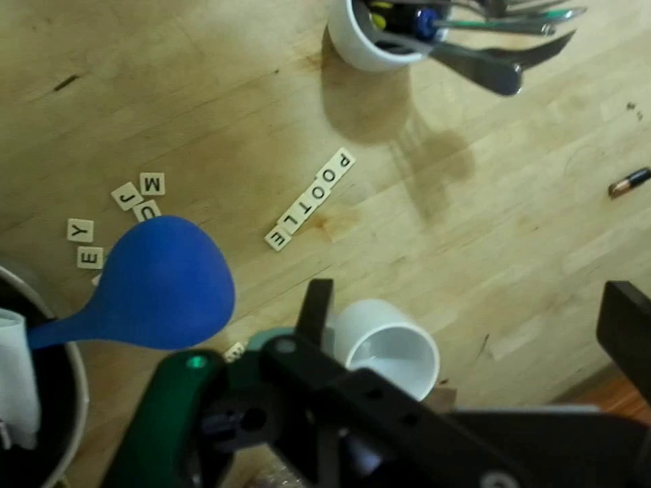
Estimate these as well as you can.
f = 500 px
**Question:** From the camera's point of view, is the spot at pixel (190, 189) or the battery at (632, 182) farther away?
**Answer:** the battery at (632, 182)

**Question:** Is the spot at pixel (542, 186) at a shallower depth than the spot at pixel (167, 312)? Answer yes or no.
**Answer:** no

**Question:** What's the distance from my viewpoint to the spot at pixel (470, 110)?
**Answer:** roughly 480 millimetres

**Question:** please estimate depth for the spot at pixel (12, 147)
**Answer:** roughly 416 millimetres

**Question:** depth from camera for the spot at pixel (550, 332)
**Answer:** roughly 544 millimetres

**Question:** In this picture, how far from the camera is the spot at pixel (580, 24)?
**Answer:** roughly 484 millimetres

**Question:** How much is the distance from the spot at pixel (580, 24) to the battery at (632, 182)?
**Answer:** roughly 178 millimetres

